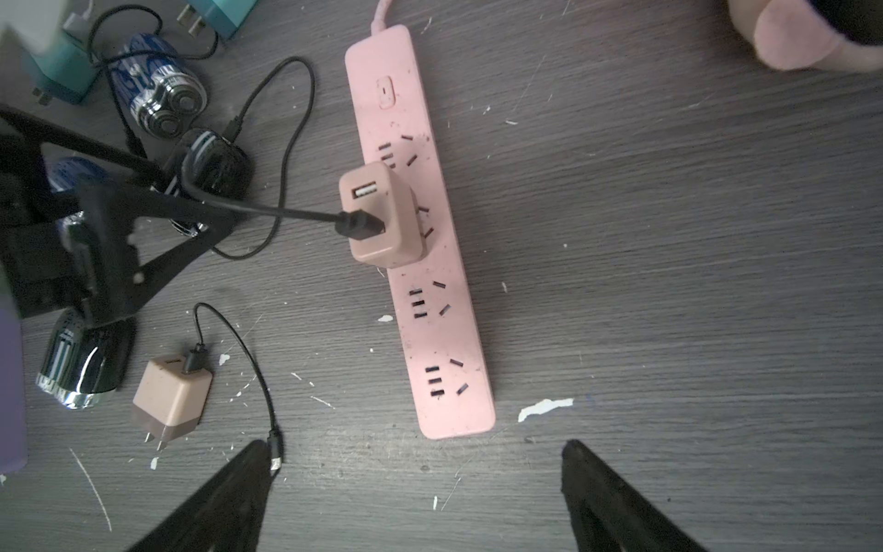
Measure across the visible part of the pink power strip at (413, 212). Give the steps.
True size ≈ 23.0 cm
Edges: (375, 34), (461, 435)
Apparent size = √((461 - 375)² + (435 - 34)²) = 410 px
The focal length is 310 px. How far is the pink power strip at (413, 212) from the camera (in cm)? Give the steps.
Distance = focal length · true size / apparent size = 310 · 23.0 / 410 = 17.4 cm
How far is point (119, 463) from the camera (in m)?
0.266
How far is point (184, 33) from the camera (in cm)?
26.7
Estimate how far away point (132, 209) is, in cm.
15.1
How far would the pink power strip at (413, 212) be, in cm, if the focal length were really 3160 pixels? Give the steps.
Distance = focal length · true size / apparent size = 3160 · 23.0 / 410 = 177.3 cm
